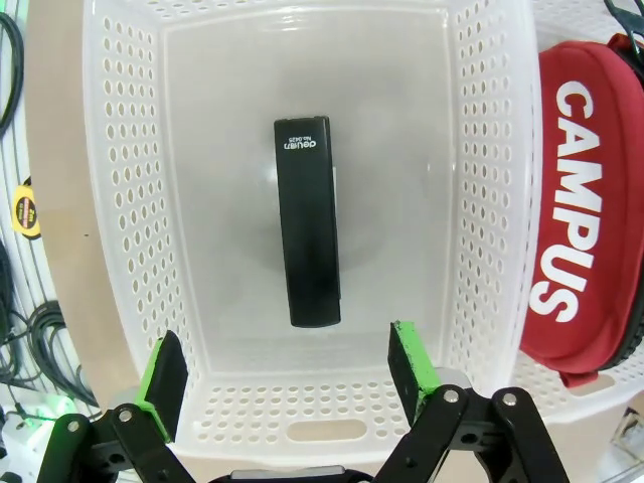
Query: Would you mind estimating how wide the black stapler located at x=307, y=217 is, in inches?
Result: 1.1 in.
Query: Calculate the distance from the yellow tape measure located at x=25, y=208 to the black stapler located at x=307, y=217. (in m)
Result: 0.371 m.
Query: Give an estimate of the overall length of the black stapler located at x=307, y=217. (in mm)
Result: 111 mm.
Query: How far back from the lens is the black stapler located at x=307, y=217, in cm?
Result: 18.8 cm.
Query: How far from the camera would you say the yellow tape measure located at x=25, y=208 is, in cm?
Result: 32.7 cm.
